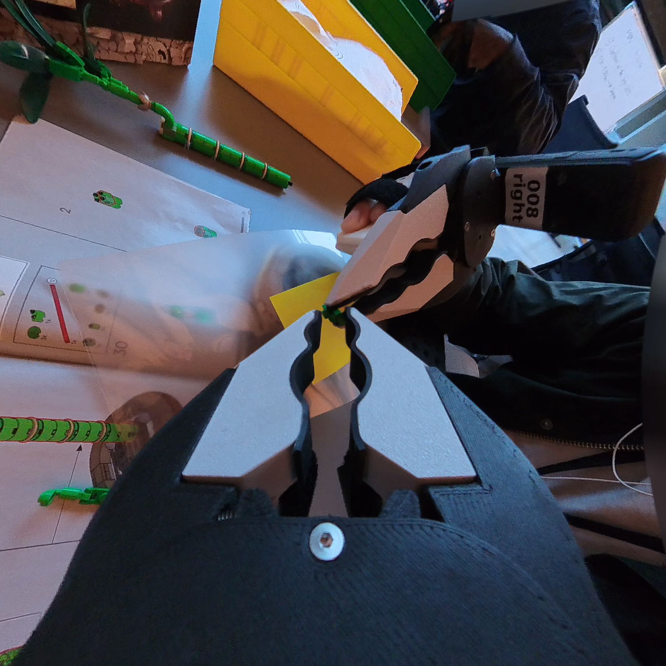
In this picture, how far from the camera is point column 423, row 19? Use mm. roughly 721 mm
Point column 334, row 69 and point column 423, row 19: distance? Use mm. roughly 616 mm
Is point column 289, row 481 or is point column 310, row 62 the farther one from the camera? point column 310, row 62
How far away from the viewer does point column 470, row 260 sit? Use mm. roughly 211 mm
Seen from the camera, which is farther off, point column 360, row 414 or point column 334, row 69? point column 334, row 69
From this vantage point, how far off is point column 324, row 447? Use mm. roughly 268 mm
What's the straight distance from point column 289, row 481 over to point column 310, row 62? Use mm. roughly 454 mm
